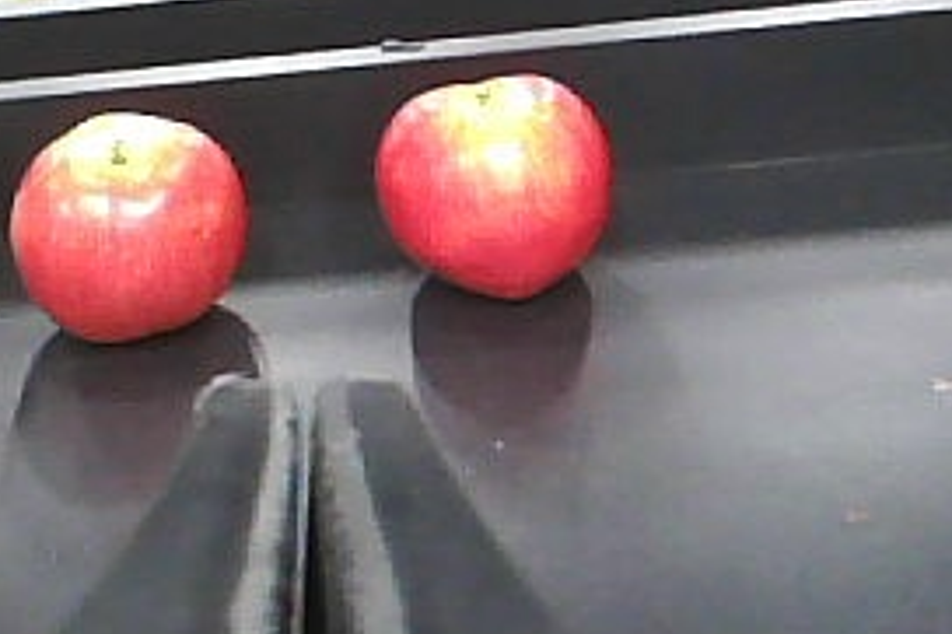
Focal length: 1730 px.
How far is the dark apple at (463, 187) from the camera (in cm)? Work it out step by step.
Real span ~ 9.6 cm
Opposite edges: (376, 187), (610, 187)
Apparent span = 610 - 376 = 234 px
Depth = focal length * real span / apparent span = 1730 * 9.6 / 234 = 71.0 cm
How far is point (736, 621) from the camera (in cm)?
52.0
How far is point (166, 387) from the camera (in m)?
0.687
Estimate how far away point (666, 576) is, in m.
0.543
